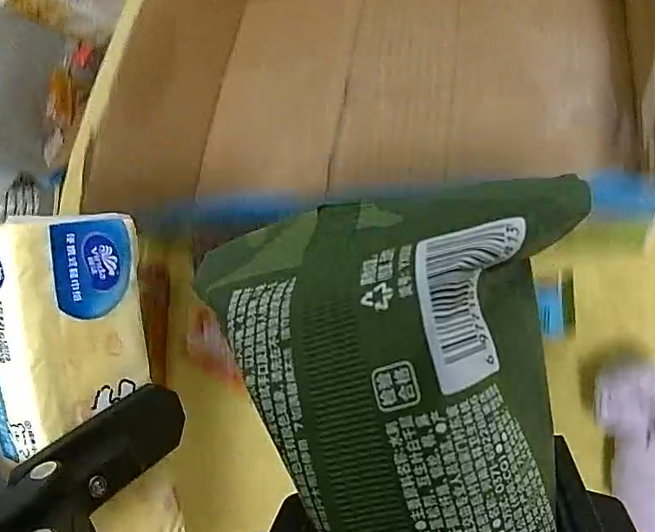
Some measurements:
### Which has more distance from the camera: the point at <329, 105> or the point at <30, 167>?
the point at <30, 167>

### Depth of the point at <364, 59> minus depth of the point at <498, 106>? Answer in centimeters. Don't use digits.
five centimetres

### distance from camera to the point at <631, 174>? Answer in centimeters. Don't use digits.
twenty-six centimetres

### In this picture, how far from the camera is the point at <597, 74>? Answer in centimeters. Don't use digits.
twenty-nine centimetres

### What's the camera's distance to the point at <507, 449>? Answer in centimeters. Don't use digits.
seven centimetres

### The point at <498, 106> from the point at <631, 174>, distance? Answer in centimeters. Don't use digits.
nine centimetres

